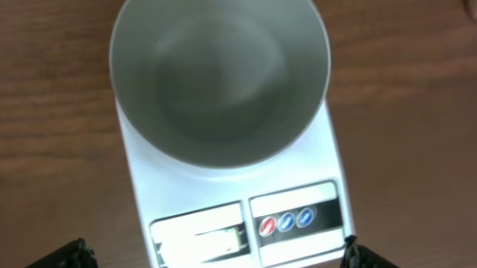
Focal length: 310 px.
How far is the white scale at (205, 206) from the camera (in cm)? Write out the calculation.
True size ≈ 15.2 cm
Edges: (137, 202), (340, 160)
Size in pixels = √((340 − 137)² + (202 − 160)²) = 207 px
Depth = focal length × true size / size in pixels = 310 × 15.2 / 207 = 22.8 cm
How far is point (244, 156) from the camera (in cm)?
17.2
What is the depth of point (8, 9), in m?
0.242
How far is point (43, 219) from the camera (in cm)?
23.5
